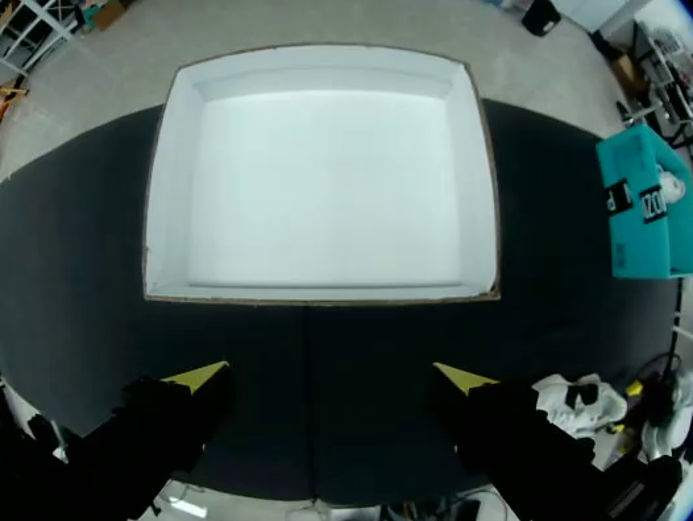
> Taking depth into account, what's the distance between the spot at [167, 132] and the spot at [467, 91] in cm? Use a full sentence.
The segment joining the spot at [167, 132] and the spot at [467, 91] has a length of 37.0 cm.
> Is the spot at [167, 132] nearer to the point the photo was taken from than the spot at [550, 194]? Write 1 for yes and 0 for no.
1
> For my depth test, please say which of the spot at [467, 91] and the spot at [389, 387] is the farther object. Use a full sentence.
Given the spot at [467, 91] and the spot at [389, 387], the farther one from the lens is the spot at [389, 387].
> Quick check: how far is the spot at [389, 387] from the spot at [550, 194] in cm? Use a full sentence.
The real-world distance between the spot at [389, 387] and the spot at [550, 194] is approximately 40.3 cm.
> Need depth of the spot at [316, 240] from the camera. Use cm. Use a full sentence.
Looking through the camera, the spot at [316, 240] is about 35.0 cm away.
